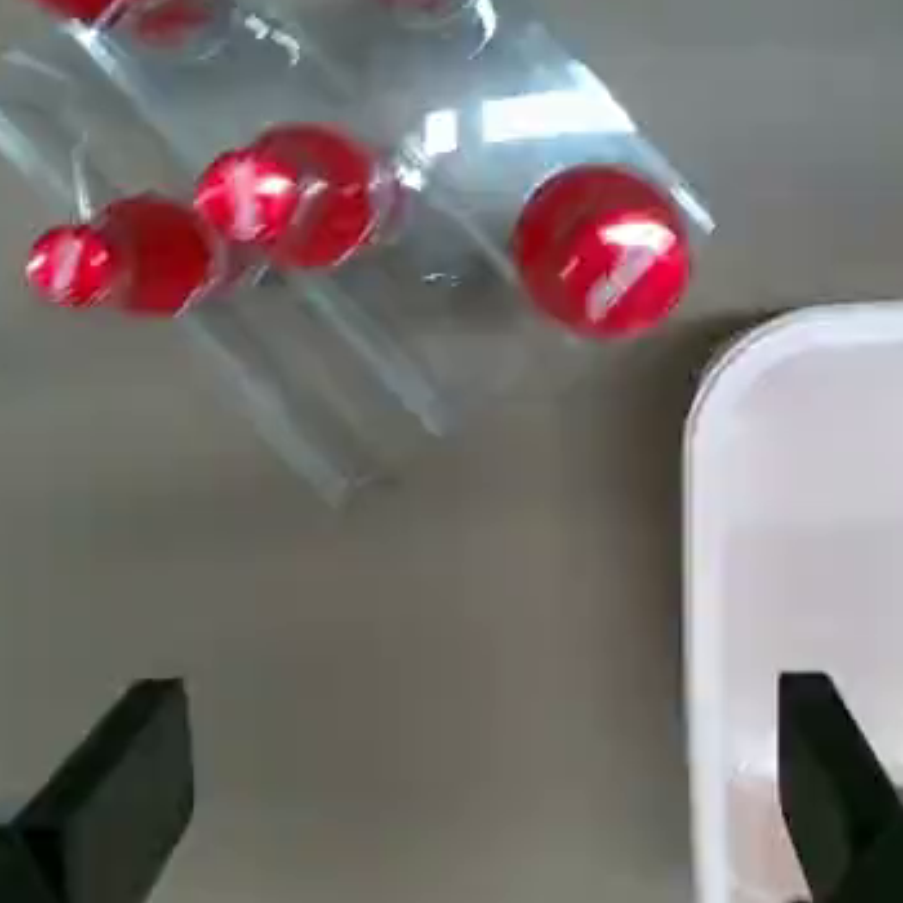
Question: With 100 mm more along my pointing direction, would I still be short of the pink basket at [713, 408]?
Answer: Yes.

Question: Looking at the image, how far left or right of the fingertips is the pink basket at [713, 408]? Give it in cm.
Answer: 7.7 cm right.

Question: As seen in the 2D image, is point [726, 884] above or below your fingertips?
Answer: Below.

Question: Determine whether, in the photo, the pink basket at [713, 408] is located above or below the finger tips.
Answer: Above.

